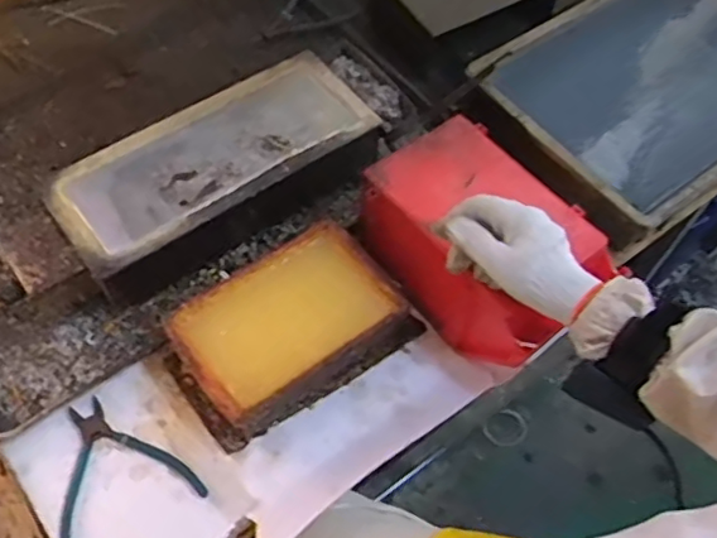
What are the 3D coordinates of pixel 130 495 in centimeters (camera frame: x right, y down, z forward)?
(-20.7, 20.6, 63.8)

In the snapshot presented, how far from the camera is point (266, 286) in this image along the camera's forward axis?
0.684 meters

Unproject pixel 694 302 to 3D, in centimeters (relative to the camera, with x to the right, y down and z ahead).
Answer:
(86.1, 8.6, 180.0)

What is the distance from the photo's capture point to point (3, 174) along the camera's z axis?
82.1 cm

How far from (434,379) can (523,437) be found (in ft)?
3.027

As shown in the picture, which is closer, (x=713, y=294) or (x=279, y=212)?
(x=279, y=212)

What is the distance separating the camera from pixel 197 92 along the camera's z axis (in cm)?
87.8

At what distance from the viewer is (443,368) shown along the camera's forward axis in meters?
0.718

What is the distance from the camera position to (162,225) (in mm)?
693

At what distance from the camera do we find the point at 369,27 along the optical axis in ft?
3.453

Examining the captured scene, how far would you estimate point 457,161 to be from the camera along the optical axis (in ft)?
2.338

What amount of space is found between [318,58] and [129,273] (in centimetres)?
33.1

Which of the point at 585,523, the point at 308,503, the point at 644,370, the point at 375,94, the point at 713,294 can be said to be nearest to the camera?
the point at 644,370

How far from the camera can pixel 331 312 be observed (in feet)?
2.234

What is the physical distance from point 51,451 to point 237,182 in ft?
1.021

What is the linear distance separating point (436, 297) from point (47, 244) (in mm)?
383

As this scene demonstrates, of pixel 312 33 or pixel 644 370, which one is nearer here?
pixel 644 370

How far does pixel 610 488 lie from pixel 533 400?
0.783ft

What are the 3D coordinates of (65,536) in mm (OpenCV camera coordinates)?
(-256, 233, 614)

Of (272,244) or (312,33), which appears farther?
(312,33)

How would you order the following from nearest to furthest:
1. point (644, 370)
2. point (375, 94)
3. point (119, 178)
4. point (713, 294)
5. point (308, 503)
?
point (644, 370), point (308, 503), point (119, 178), point (375, 94), point (713, 294)

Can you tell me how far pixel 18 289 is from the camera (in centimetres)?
67.6

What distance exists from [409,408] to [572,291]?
0.662ft
